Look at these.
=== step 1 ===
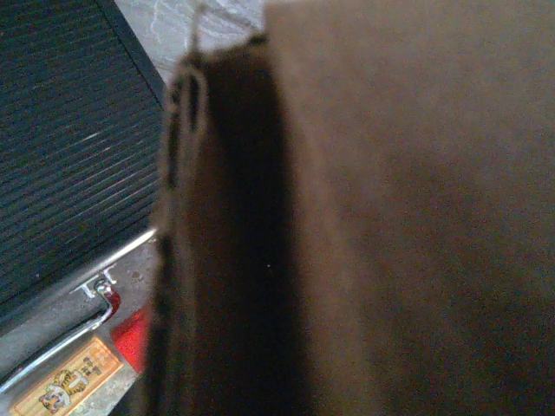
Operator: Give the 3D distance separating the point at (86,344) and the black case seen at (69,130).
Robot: 0.144 m.
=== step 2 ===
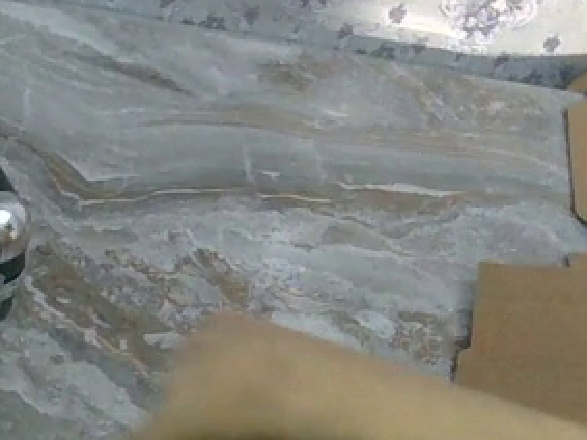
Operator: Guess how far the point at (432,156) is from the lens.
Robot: 0.447 m.
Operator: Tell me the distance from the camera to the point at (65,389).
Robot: 0.275 m.
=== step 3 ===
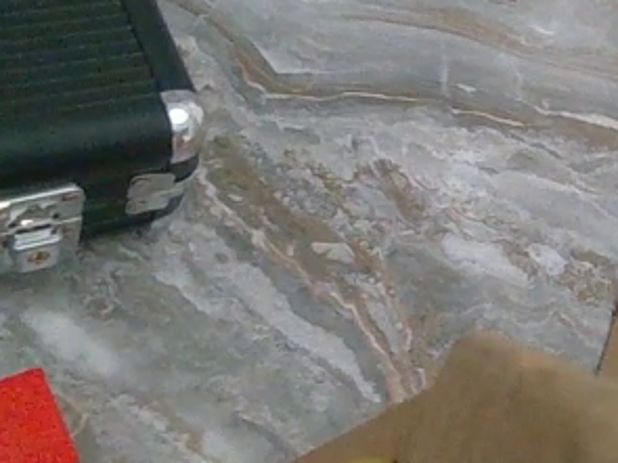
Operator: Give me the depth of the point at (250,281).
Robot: 0.292 m.
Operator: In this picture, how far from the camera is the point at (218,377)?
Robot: 0.272 m.
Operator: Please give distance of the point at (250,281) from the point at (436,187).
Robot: 0.093 m.
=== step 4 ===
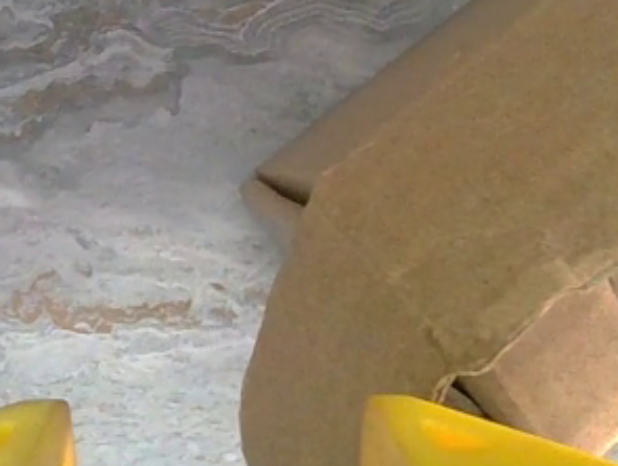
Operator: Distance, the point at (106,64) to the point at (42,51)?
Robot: 0.023 m.
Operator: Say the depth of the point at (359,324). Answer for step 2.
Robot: 0.346 m.
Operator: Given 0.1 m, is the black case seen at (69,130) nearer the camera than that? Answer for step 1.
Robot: No.
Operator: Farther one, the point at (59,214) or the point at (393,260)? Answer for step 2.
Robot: The point at (393,260).
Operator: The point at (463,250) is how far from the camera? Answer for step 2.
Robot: 0.404 m.
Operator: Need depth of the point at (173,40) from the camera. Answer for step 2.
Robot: 0.434 m.
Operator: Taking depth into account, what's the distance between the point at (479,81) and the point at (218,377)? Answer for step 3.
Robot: 0.190 m.
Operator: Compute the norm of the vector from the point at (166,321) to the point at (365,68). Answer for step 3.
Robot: 0.148 m.
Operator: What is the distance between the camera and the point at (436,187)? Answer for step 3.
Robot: 0.338 m.
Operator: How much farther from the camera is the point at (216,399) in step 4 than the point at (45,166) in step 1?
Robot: 0.114 m.
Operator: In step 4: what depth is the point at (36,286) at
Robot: 0.284 m.
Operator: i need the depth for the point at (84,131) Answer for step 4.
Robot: 0.281 m.
